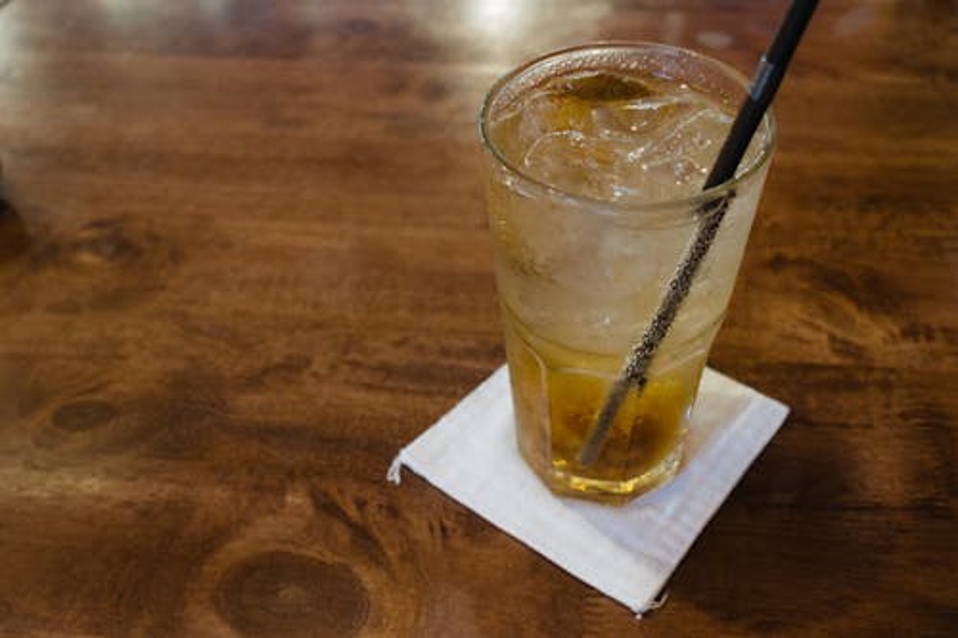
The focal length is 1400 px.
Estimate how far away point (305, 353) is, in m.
0.557
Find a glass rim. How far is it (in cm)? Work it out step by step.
Position in the image: (614, 202)
Opposite edges: (479, 121), (771, 152)
Apparent span = sqrt((771 - 479)^2 + (152 - 121)^2) = 294 px
Actual span: about 8.8 cm
Depth = focal length * actual span / apparent span = 1400 * 8.8 / 294 = 41.9 cm
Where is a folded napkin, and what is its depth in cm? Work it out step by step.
Position in the image: (581, 524)
Opposite edges: (389, 478), (730, 489)
Apparent span = sqrt((730 - 389)^2 + (489 - 478)^2) = 341 px
Actual span: about 12.2 cm
Depth = focal length * actual span / apparent span = 1400 * 12.2 / 341 = 50.1 cm
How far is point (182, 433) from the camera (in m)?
0.528
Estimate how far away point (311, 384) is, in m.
0.545
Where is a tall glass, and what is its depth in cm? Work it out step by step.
Position in the image: (612, 248)
Opposite edges: (593, 497), (623, 45)
Apparent span = sqrt((623 - 593)^2 + (497 - 45)^2) = 453 px
Actual span: about 15.3 cm
Depth = focal length * actual span / apparent span = 1400 * 15.3 / 453 = 47.3 cm
